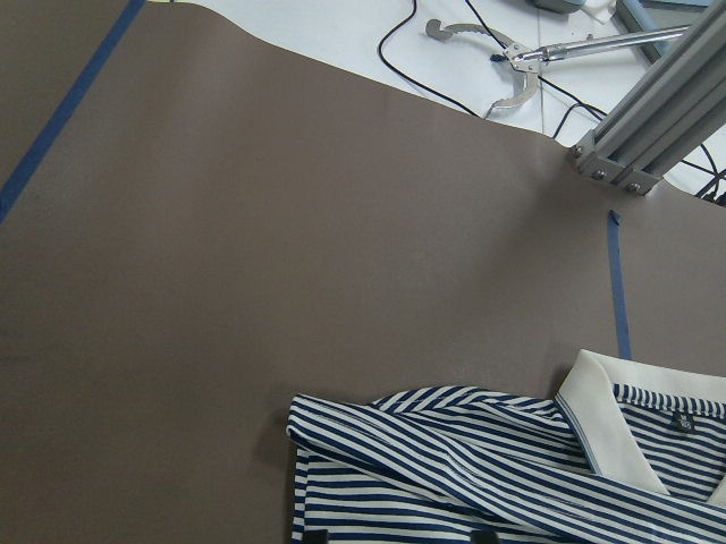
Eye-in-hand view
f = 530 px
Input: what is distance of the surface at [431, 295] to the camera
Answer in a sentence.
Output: The camera sees the surface at [431, 295] at a depth of 34.3 centimeters.
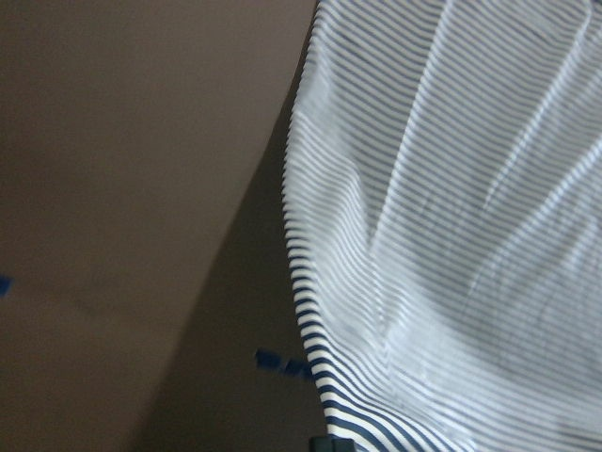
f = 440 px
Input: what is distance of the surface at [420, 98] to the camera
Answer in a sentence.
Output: The camera sees the surface at [420, 98] at a depth of 34.0 centimeters.
